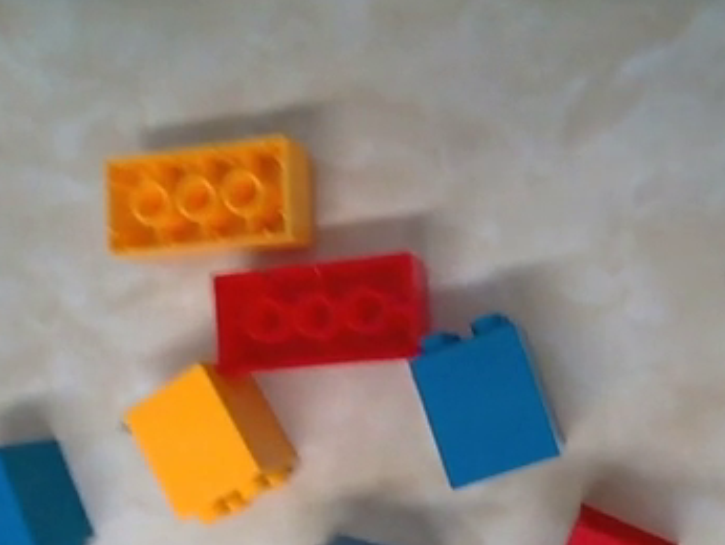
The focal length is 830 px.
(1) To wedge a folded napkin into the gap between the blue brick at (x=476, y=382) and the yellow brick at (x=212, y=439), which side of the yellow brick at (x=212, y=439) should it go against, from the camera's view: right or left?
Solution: Right
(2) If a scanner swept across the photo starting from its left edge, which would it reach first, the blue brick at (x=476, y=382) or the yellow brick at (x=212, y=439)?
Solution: The yellow brick
